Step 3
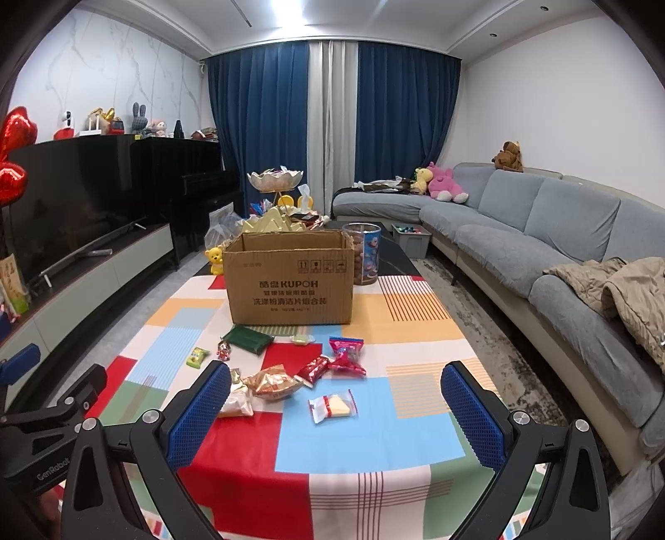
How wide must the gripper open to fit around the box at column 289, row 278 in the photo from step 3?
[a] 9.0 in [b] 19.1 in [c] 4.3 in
[a]
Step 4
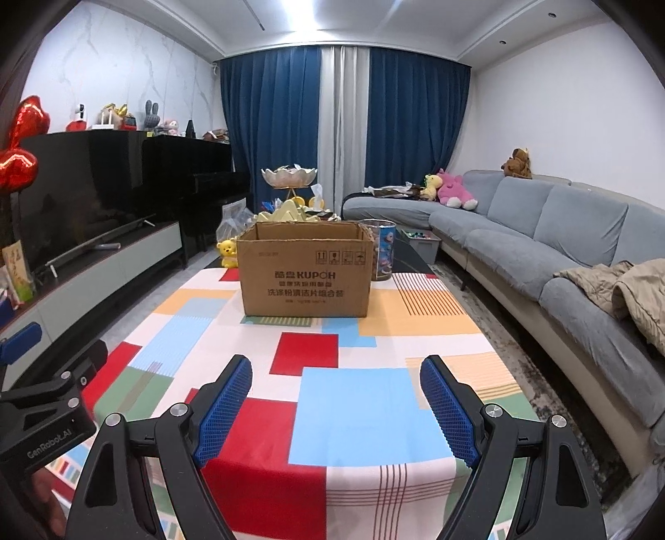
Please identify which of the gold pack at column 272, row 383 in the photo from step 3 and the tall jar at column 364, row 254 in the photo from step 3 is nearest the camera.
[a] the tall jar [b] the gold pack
[b]
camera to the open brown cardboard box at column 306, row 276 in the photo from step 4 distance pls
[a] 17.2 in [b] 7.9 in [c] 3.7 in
[a]
